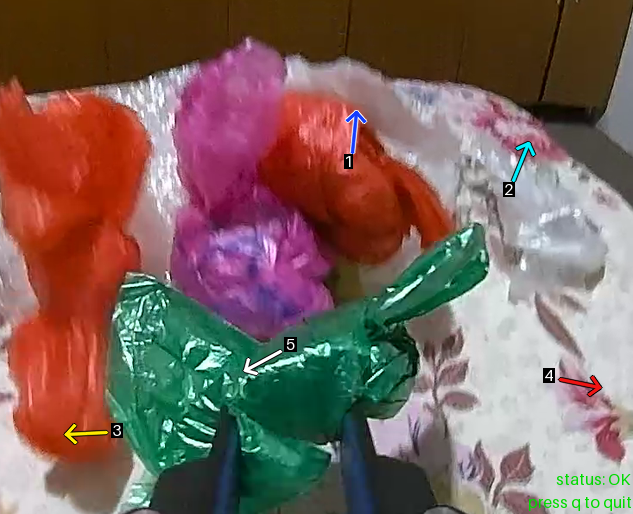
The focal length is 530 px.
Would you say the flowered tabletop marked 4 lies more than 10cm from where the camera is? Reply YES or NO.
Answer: YES
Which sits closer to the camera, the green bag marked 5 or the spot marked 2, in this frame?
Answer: The green bag marked 5
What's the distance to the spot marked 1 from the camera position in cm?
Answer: 20.5cm
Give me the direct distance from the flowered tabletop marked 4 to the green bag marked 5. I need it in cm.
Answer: 17.5cm
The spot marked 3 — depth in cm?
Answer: 14.0cm
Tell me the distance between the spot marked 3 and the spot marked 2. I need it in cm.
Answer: 41.0cm
